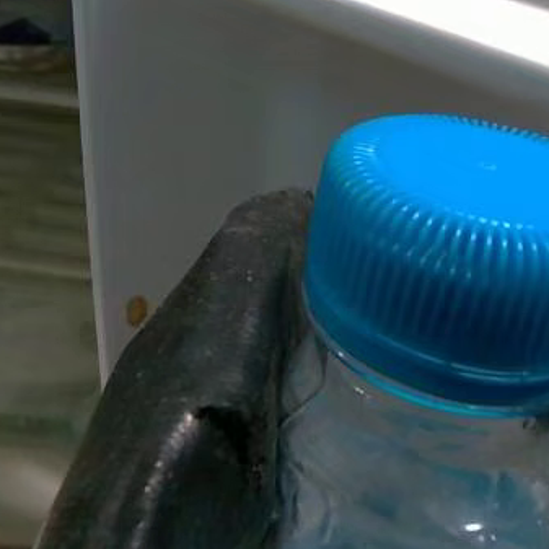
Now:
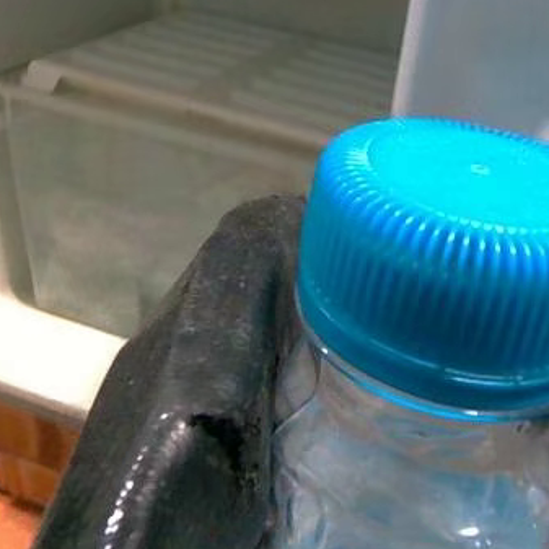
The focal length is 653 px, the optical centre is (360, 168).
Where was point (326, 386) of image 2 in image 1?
moved
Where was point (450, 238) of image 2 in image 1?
moved
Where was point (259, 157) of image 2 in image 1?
[46, 296]
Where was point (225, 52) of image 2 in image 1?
[1, 175]
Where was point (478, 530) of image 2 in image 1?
moved
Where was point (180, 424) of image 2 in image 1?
on the gripper
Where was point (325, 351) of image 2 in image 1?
moved
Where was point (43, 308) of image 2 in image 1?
out of view
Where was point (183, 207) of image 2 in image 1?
out of view
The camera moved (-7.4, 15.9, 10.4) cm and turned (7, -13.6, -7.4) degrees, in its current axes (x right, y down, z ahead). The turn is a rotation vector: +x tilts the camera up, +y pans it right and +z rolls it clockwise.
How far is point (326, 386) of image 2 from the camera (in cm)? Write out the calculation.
Match in image 1: it moved, so can't triangulate
Depth by eye ≈ 6.5 cm
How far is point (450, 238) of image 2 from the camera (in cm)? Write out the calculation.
Match in image 1: it moved, so can't triangulate
Depth by eye ≈ 5.7 cm
